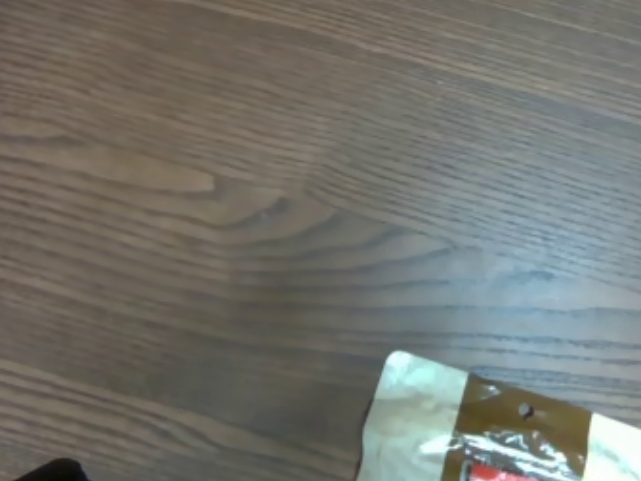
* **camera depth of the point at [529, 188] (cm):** 32
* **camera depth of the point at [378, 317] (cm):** 33
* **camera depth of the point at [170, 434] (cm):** 34
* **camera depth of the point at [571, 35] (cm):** 33
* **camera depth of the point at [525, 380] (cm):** 31
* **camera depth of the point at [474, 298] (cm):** 32
